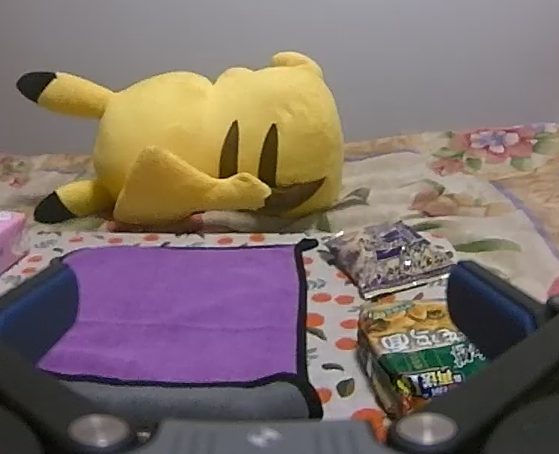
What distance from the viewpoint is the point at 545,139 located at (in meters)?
1.082

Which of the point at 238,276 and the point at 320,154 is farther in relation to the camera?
the point at 320,154

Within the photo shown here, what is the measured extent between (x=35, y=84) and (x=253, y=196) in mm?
411

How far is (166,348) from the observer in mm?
500

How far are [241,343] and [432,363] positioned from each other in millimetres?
182

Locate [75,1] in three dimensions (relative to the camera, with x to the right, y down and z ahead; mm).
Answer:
(-738, -795, 1797)

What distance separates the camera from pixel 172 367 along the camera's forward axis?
1.542 ft

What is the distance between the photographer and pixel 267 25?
181.9 cm

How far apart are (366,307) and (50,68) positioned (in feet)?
5.919

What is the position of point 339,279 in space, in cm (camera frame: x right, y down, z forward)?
(6.9, 6.1, 63.7)

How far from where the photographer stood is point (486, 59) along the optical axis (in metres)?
1.832

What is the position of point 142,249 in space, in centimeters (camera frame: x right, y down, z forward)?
(-17.7, 3.1, 70.9)

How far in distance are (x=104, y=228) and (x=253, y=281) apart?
1.064ft

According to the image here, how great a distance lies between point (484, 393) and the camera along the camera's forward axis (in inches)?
2.70

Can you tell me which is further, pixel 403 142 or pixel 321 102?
pixel 403 142

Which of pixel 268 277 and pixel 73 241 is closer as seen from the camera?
pixel 268 277

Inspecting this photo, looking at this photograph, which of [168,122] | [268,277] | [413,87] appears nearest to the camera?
[268,277]

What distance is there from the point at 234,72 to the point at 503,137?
0.612 m

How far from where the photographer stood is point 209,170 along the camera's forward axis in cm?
82.7

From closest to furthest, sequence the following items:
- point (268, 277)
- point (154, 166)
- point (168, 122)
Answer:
point (268, 277), point (154, 166), point (168, 122)

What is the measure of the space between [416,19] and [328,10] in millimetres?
308

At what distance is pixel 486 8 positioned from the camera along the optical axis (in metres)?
1.764

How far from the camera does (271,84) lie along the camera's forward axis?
0.834 metres
